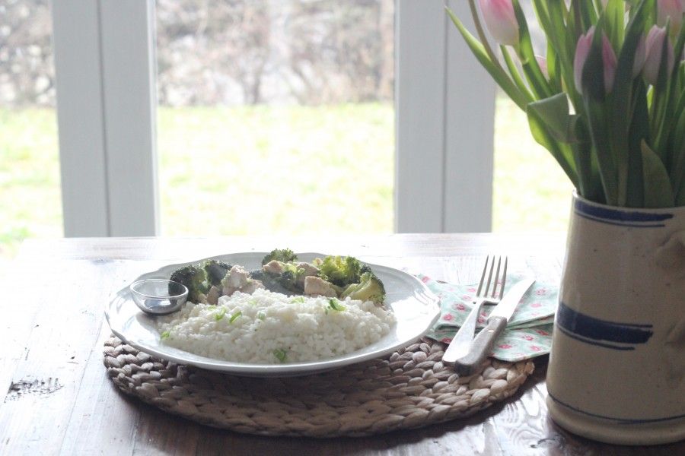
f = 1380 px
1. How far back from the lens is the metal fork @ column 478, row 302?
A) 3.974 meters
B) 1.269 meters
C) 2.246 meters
B
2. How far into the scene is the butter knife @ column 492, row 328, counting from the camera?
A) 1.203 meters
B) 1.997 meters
A
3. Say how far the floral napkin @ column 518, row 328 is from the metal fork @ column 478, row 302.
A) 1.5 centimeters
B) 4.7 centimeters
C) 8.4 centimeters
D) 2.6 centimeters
B
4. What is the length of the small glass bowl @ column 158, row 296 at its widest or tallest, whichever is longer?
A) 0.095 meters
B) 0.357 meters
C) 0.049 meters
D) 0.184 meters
C
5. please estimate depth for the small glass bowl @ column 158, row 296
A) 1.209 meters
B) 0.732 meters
A
